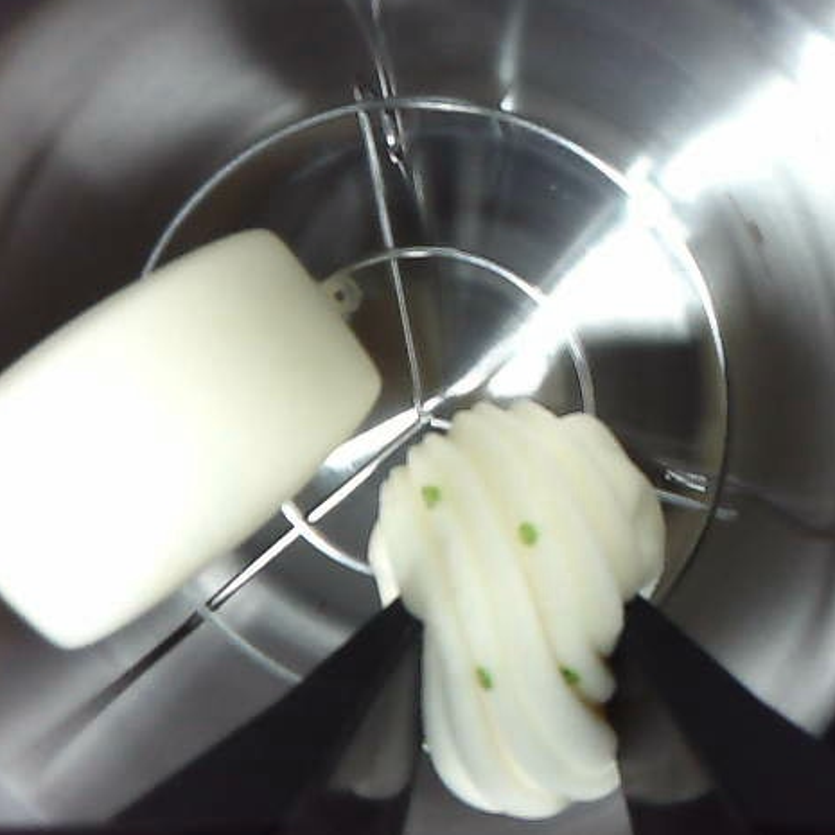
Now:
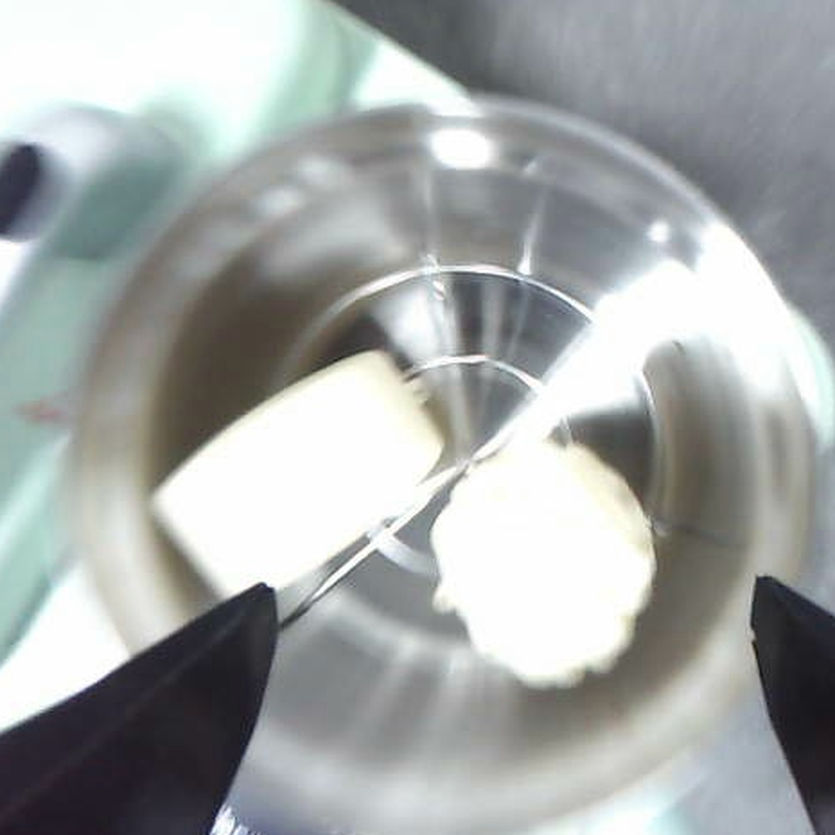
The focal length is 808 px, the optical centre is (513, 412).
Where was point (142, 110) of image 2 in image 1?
out of view
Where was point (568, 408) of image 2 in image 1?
[580, 325]
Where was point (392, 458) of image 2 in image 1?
[287, 419]
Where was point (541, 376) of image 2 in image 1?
[542, 278]
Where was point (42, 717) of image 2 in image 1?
on the gripper
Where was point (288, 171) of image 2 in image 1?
out of view
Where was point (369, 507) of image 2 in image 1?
[251, 498]
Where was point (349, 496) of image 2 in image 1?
[214, 482]
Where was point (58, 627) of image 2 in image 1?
out of view
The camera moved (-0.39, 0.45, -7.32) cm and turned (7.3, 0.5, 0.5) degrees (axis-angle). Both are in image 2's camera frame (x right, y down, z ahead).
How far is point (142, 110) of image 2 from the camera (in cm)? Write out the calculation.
Same point in image 1: out of view, so can't triangulate
Depth by eye ≈ 20.8 cm
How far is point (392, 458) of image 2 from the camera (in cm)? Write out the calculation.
Same point in image 1: (287, 419)
Lens distortion: small
Corrected for the turn = (287, 419) rotated by (-7.3, -0.5, -0.5) degrees = (278, 525)
Shift in x = 278 - 392 = -114 px
Pixels from centre = 278 - 513 = -235 px
Depth = (focal length · move right - pixels from centre · move ahead) / shift = (808 · (-0.39) - (-235) · (-7.32)) / (-114) = (-315.12 - 1720.2) / (-114) = -2035.32 / (-114) = 17.9 cm
